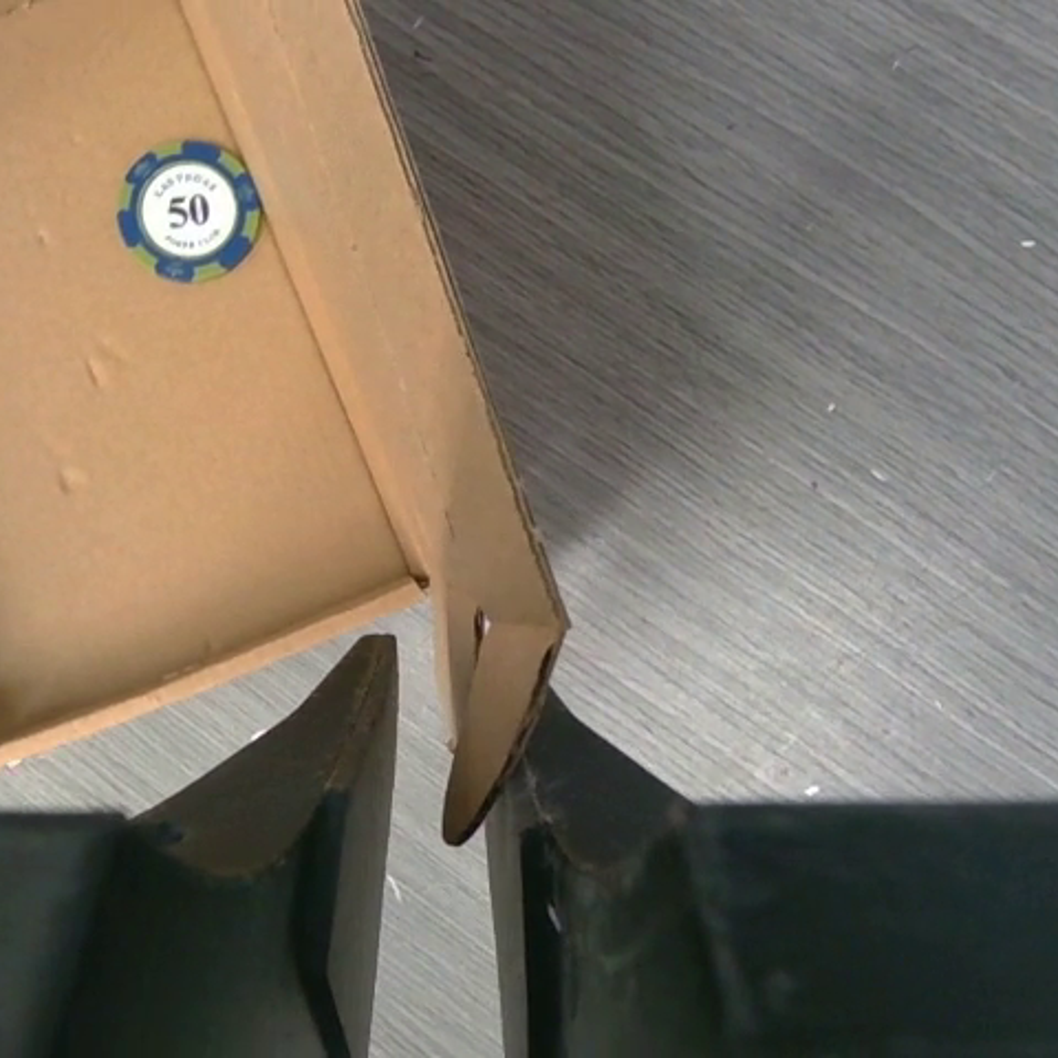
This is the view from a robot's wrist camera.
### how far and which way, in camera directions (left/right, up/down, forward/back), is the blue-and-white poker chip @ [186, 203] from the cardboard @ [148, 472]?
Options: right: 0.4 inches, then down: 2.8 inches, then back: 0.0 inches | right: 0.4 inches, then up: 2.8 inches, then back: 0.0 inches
right: 0.4 inches, then up: 2.8 inches, then back: 0.0 inches

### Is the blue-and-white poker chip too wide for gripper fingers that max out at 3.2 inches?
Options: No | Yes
No

